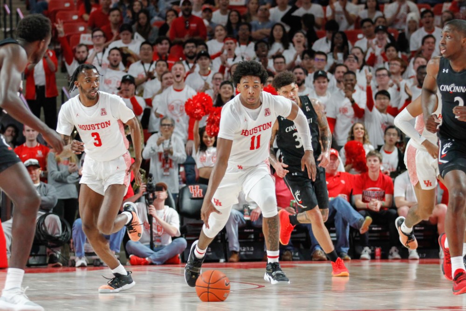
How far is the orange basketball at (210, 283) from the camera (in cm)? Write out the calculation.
Opposite edges: (195, 286), (230, 286)
Physical size ≈ 30.4 cm
Apparent size = 230 - 195 = 35 px
Focal length ≈ 1270 px
Distance from the camera = focal length * physical size / apparent size = 1270 * 30.4 / 35 = 1103.1 cm
